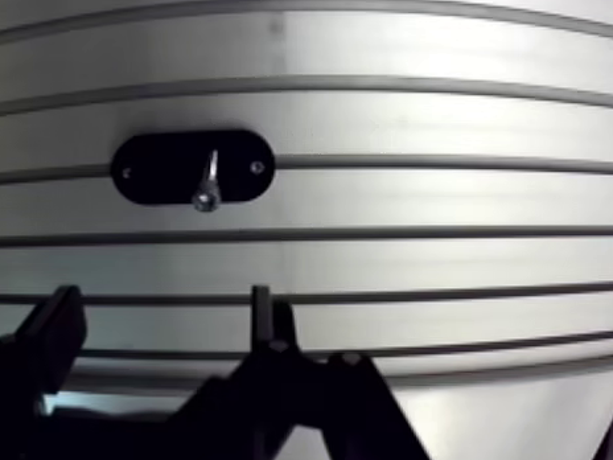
What is the distance between the camera and the spot at (79, 389)?
A: 2.26m
B: 0.37m
C: 1.24m
D: 0.68m
-> B: 0.37m
Between the spot at (580, 261) and the spot at (280, 24), what's the distance?
A: 1.03m
B: 0.28m
C: 0.54m
-> B: 0.28m
For this image, is the camera closer to the spot at (580, 261) or not, when compared with the spot at (452, 454)?
A: No
B: Yes
-> B: Yes
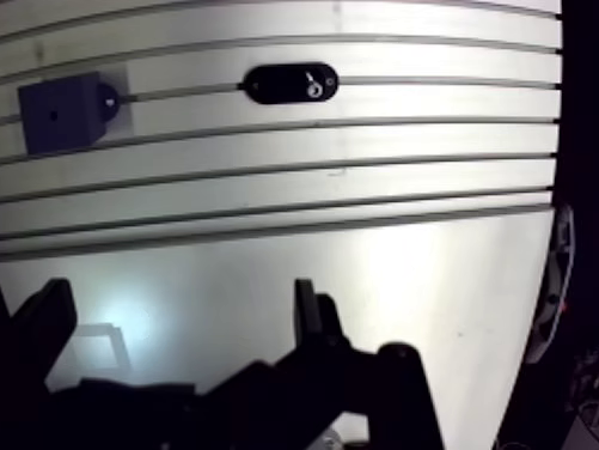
What is the distance between the camera and the spot at (1, 266)?
A: 0.51m
B: 0.32m
-> A: 0.51m
Between the spot at (366, 34) and the spot at (434, 196), what's the distance?
A: 0.23m
B: 0.35m
C: 0.83m
D: 0.54m
-> A: 0.23m
For this image, is the camera closer to the spot at (434, 196) or not, when compared with the spot at (319, 77)?
A: No
B: Yes
-> A: No
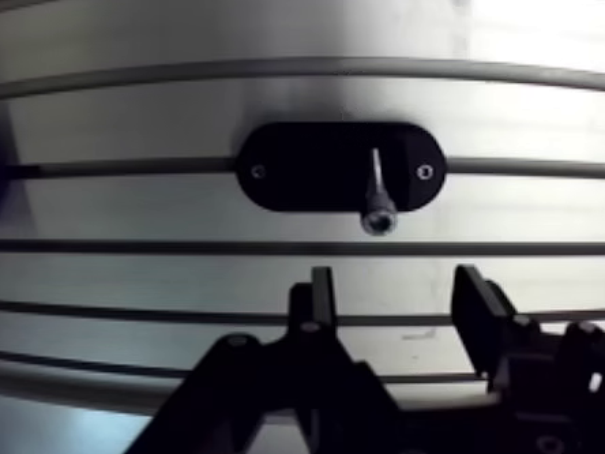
What is the distance between the camera and the spot at (440, 187)?
A: 1.17m
B: 0.26m
C: 0.55m
-> B: 0.26m
Between the spot at (102, 137) and the spot at (440, 187), what's the distance?
A: 0.10m
B: 0.18m
C: 0.32m
D: 0.57m
-> B: 0.18m
For this image, is the camera closer to the spot at (506, 398) or not, when compared with the spot at (414, 186)?
A: No
B: Yes
-> B: Yes
